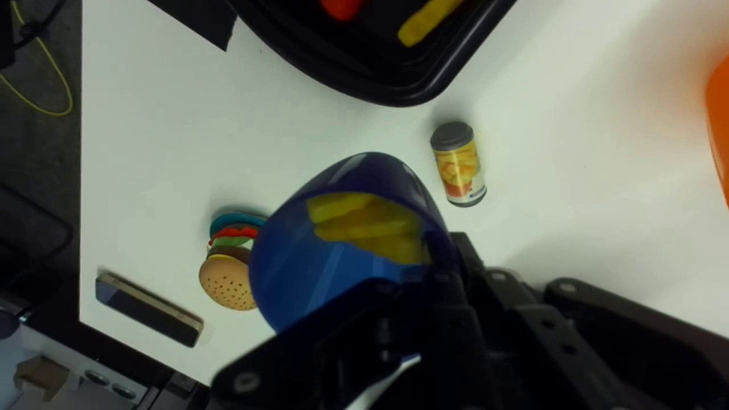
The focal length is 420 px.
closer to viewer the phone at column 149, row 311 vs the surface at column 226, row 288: the surface at column 226, row 288
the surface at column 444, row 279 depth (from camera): 5.0 inches
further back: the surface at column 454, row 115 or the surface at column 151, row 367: the surface at column 151, row 367
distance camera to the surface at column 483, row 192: 11.0 inches
